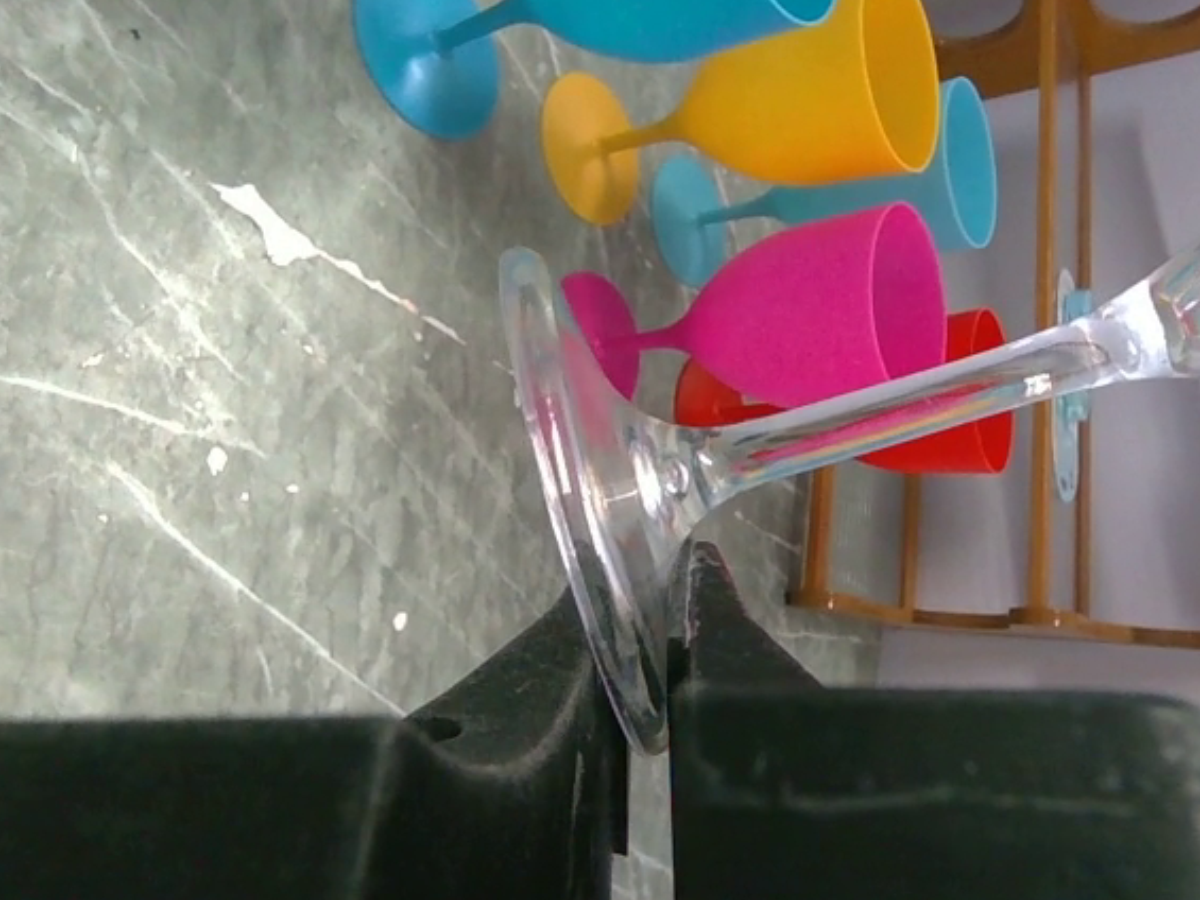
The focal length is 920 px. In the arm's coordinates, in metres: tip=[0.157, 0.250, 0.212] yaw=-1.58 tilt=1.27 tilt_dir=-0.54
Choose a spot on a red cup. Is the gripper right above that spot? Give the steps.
Red cup: pixel (963, 451)
Where the gripper would land: (62, 548)
Gap right in the image ≈ 0.319 m
Gap up in the image ≈ 0.044 m
Image right, in the arm's axes = (cos(yaw), sin(yaw)) = (cos(-1.58), sin(-1.58)) = (-0.009, -1.000)
Image up, in the arm's axes = (-sin(yaw), cos(yaw)) = (1.000, -0.009)
Move = gap right × image right + gap up × image up = 0.319 × (-0.009, -1.000) + 0.044 × (1.000, -0.009) = (0.041, -0.319) m
Target = tip + move = (0.157, 0.250) + (0.041, -0.319) = (0.198, -0.069) m
Distance to move = √(0.041² + (-0.319)²) = 0.322 m
Lined up (within 0.02 m)? 0.322 ≥ 0.02, so no
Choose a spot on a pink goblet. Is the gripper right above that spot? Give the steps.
Pink goblet: pixel (812, 323)
Where the gripper would land: (62, 548)
Gap right in the image ≈ 0.189 m
Gap up in the image ≈ 0.084 m
Image right, in the arm's axes = (cos(yaw), sin(yaw)) = (cos(-1.58), sin(-1.58)) = (-0.009, -1.000)
Image up, in the arm's axes = (-sin(yaw), cos(yaw)) = (1.000, -0.009)
Move = gap right × image right + gap up × image up = 0.189 × (-0.009, -1.000) + 0.084 × (1.000, -0.009) = (0.082, -0.190) m
Target = tip + move = (0.157, 0.250) + (0.082, -0.190) = (0.239, 0.060) m
Distance to move = √(0.082² + (-0.190)²) = 0.207 m
Lined up (within 0.02 m)? 0.207 ≥ 0.02, so no
